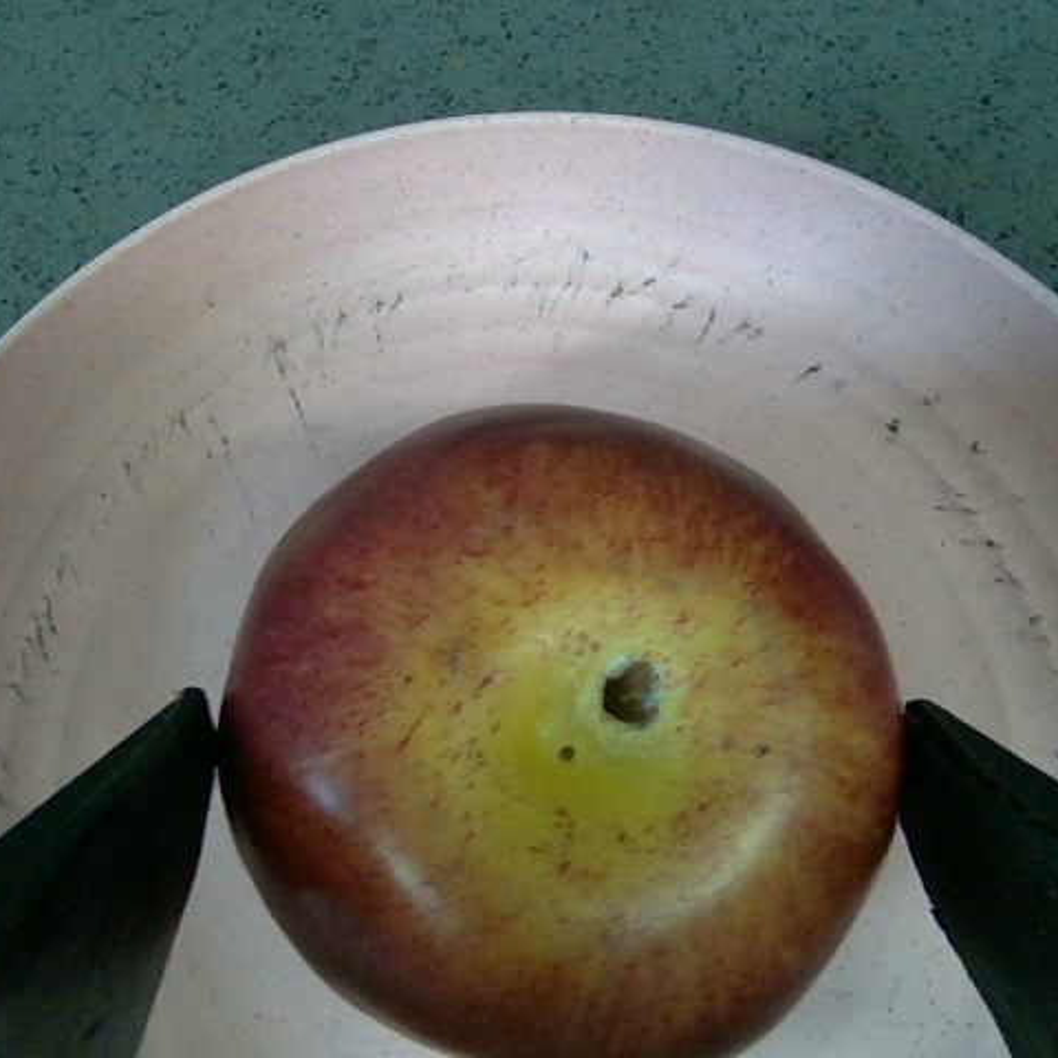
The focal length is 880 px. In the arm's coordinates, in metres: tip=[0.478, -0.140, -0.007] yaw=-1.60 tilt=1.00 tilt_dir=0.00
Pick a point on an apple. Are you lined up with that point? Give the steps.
Apple: at (558, 752)
Spot straight below the gripper: (540, 727)
Gap right in the picture ≈ 0.000 m
Gap up in the picture ≈ -0.008 m
Picture right, in the arm's axes = (cos(yaw), sin(yaw)) = (cos(-1.60), sin(-1.60)) = (-0.029, -1.000)
Picture up, in the arm's axes = (-sin(yaw), cos(yaw)) = (1.000, -0.029)
Move = gap right × picture right + gap up × picture up = 0.000 × (-0.029, -1.000) + (-0.008) × (1.000, -0.029) = (-0.008, 0.000) m
Target = tip + move = (0.478, -0.140) + (-0.008, 0.000) = (0.470, -0.140) m
Distance to move = √((-0.008)² + 0.000²) = 0.008 m
Lined up (within 0.02 m)? 0.008 < 0.02, so yes
